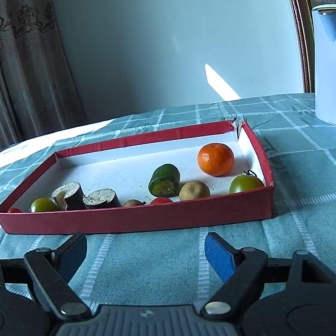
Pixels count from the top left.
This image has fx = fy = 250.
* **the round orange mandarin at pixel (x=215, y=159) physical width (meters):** 0.04
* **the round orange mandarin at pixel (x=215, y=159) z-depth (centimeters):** 27
